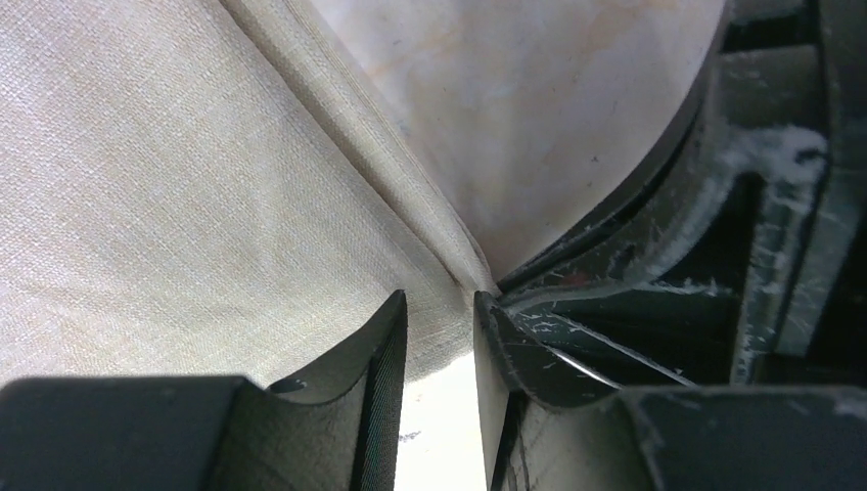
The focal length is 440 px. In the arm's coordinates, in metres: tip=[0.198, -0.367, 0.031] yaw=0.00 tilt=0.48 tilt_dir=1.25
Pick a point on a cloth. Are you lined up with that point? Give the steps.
Cloth: pixel (224, 212)
Spot straight below the gripper: (437, 291)
Offset right in the picture ≈ -0.067 m
Offset up in the picture ≈ 0.032 m
Picture right, in the arm's axes = (cos(yaw), sin(yaw)) = (cos(0.00), sin(0.00)) = (1.000, 0.000)
Picture up, in the arm's axes = (-sin(yaw), cos(yaw)) = (0.000, 1.000)
Move = offset right · picture right + offset up · picture up = -0.067 · (1.000, 0.000) + 0.032 · (0.000, 1.000) = (-0.067, 0.032) m
New position = tip + move = (0.198, -0.367) + (-0.067, 0.032) = (0.131, -0.335) m
Distance to move = √((-0.067)² + 0.032²) = 0.074 m
Lined up (within 0.02 m)? 0.074 ≥ 0.02, so no
